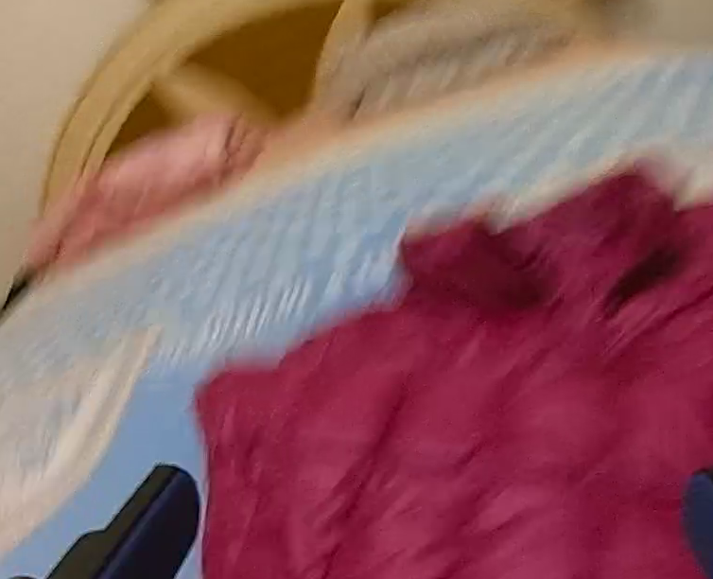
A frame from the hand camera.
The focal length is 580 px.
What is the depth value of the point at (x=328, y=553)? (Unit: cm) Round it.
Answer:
23cm
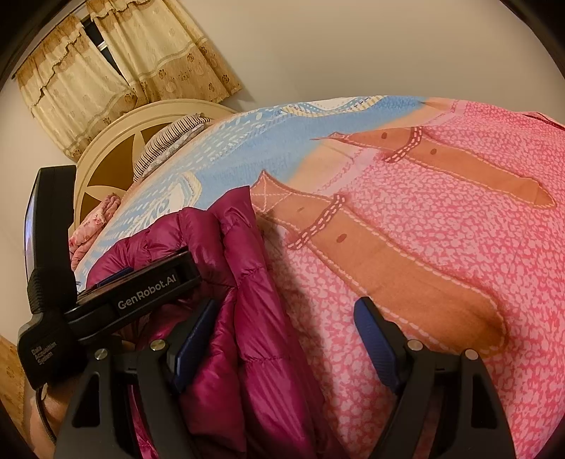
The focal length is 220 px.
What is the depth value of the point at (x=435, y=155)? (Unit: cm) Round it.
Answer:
14cm
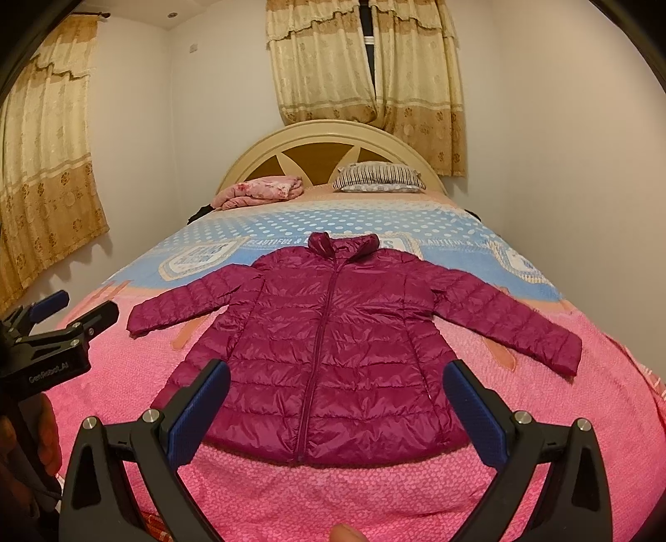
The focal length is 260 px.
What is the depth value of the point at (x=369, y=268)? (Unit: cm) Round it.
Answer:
60cm
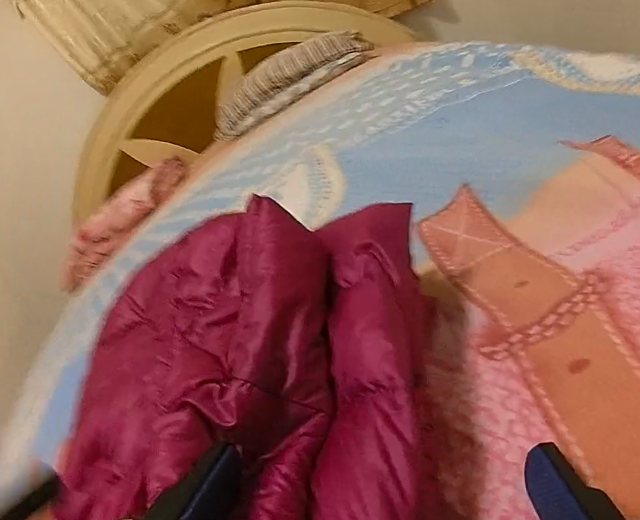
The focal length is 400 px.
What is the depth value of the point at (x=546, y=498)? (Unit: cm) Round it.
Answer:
8cm
